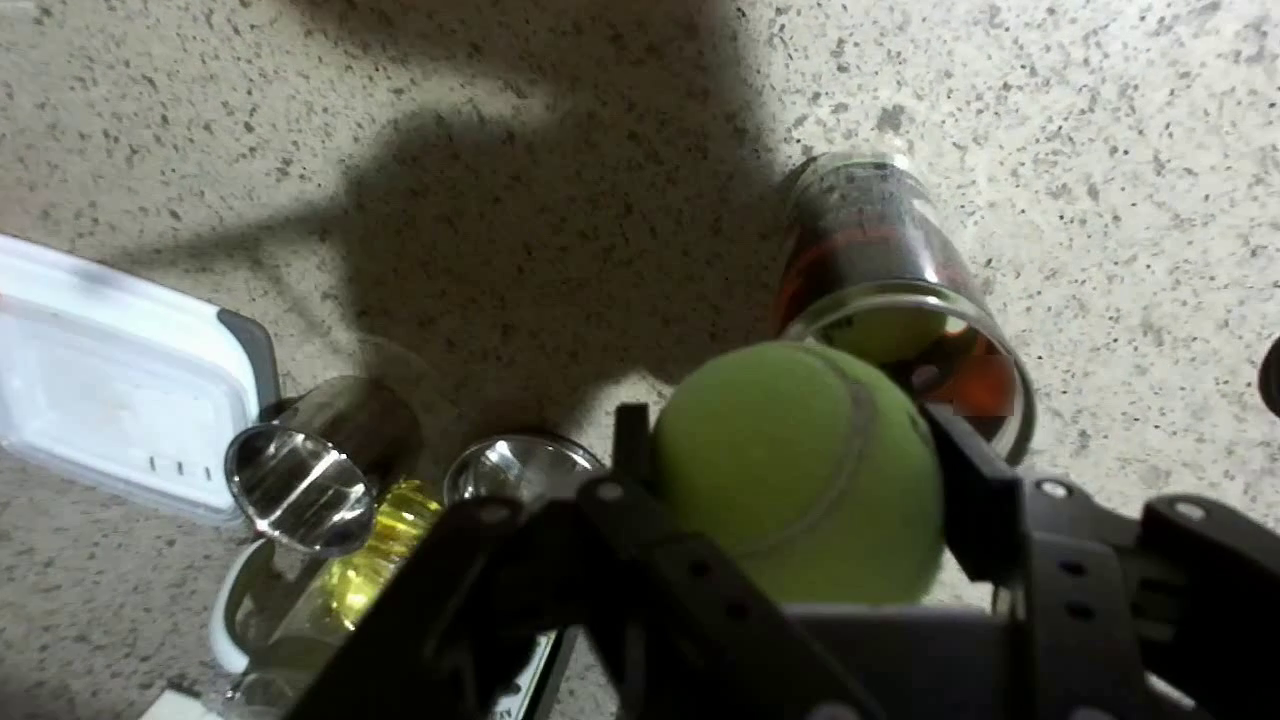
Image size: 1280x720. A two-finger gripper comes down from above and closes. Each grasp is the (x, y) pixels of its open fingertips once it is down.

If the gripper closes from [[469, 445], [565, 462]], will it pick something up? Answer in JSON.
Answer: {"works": false, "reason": "too_narrow"}

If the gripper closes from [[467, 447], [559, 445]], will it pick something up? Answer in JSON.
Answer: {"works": false, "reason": "too_narrow"}

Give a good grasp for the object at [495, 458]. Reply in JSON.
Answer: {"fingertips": [[500, 412], [533, 479]]}

